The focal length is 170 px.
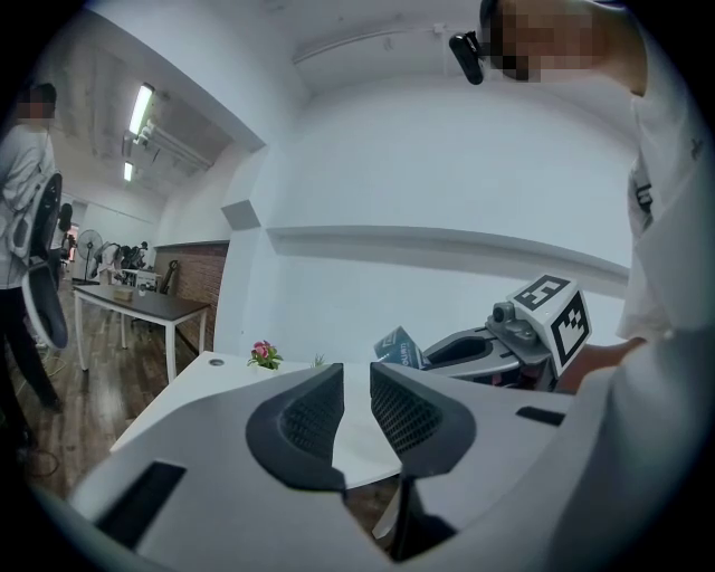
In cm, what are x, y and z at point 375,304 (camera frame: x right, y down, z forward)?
(10.1, 11.1, 90.6)

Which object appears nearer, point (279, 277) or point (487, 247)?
point (487, 247)

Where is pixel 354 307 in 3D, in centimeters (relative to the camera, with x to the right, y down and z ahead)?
(-1.5, 13.5, 94.4)

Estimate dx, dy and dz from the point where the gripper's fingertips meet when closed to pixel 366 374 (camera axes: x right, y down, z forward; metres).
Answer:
(0.039, 0.388, 0.648)

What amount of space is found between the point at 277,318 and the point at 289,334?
154 mm

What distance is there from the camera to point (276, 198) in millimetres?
1086

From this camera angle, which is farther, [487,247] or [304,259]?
[304,259]

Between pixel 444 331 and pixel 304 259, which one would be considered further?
pixel 304 259

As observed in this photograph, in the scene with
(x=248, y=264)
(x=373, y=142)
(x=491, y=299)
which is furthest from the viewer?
(x=248, y=264)

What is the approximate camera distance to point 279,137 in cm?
102.0

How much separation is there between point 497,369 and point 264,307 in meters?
1.313

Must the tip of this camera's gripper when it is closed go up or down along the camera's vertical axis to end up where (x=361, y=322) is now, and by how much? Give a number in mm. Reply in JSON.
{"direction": "down", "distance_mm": 160}

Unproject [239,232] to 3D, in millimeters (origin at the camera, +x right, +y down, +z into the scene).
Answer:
(-932, -406, 1149)

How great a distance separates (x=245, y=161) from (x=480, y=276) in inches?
73.44

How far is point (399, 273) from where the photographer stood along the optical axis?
2.903 ft

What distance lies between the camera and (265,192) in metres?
1.024

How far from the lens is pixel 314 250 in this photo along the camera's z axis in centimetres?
108.8

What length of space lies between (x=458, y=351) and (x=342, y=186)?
100.2cm

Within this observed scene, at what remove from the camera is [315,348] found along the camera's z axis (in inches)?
39.21

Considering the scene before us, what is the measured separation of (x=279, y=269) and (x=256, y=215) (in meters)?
0.420

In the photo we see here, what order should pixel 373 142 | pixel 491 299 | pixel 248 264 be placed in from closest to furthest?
pixel 491 299
pixel 373 142
pixel 248 264

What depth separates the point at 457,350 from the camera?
18.3 cm

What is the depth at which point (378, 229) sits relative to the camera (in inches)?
33.52

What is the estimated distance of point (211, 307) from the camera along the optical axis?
5.059 feet

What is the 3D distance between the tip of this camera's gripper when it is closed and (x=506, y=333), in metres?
0.153

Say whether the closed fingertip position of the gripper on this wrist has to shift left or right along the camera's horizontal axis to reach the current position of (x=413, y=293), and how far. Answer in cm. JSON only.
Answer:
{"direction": "right", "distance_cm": 28.4}

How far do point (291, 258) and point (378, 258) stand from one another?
62.9cm
